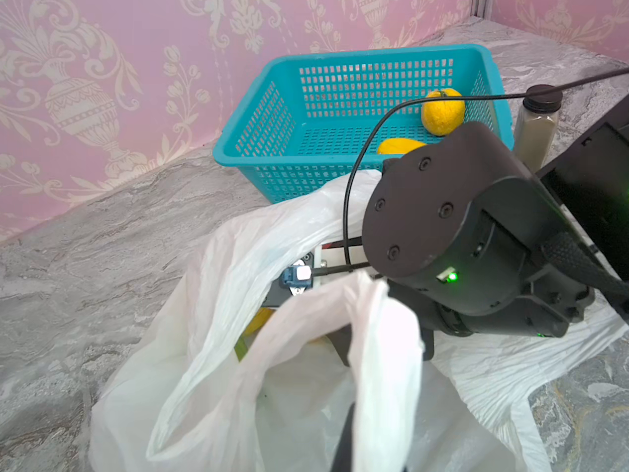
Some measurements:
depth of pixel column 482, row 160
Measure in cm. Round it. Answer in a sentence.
The depth of pixel column 482, row 160 is 11 centimetres.
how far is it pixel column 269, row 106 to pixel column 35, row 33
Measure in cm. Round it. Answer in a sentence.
The 3D distance between pixel column 269, row 106 and pixel column 35, row 33 comes to 30 centimetres.
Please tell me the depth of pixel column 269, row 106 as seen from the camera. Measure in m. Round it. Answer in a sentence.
From where the picture was taken, pixel column 269, row 106 is about 0.54 metres away.
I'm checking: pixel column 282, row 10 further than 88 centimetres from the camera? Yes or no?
no
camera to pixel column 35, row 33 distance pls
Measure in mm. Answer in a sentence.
From the viewpoint of this photo, pixel column 35, row 33 is 496 millimetres away.
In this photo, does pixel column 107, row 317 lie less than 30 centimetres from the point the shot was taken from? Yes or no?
no
